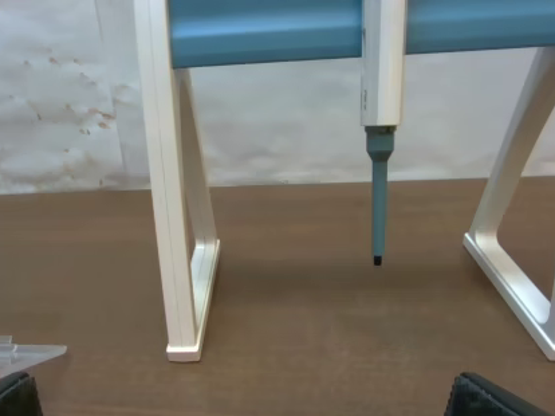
How far forward until the jaws are level with the blue bar at [225, 31]?
A. 9.3 inches
B. 5.7 inches
A
What's the horizontal offset of the blue bar at [225, 31] from the tool tip in this view in inches?
left: 0.6 inches
up or down, tool frame, gripper line to the blue bar at [225, 31], how far
A. down: 2.4 inches
B. up: 2.4 inches
B
